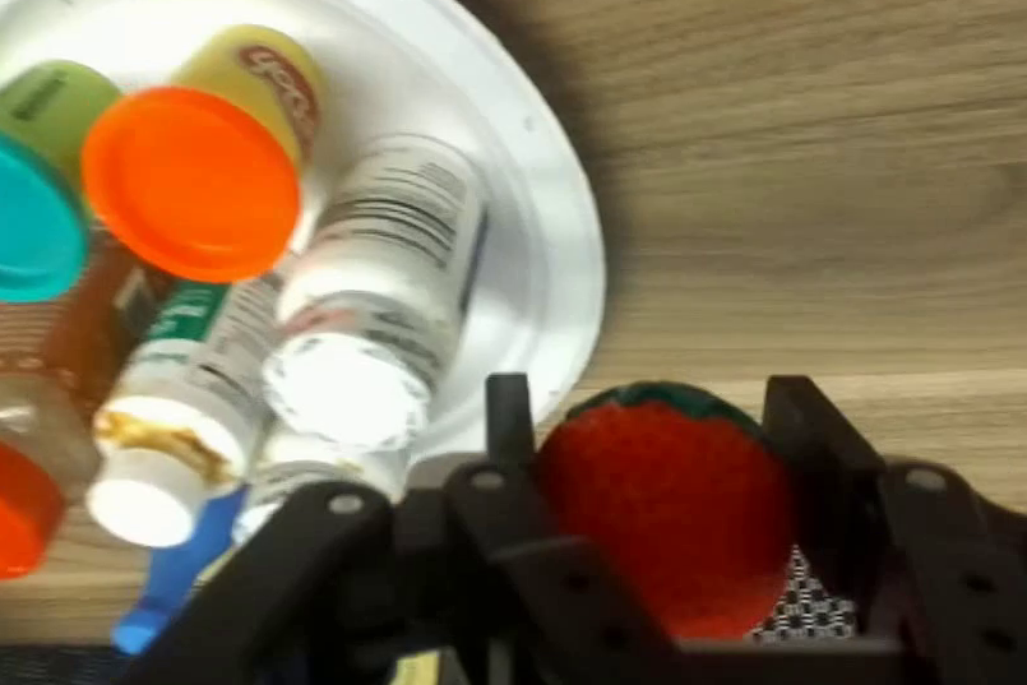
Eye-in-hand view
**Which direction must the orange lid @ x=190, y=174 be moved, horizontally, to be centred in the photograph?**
right

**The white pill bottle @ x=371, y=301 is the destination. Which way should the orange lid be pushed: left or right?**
right

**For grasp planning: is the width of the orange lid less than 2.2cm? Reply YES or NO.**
NO

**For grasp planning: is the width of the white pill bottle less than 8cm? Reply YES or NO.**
YES

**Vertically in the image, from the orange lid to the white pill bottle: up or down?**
down

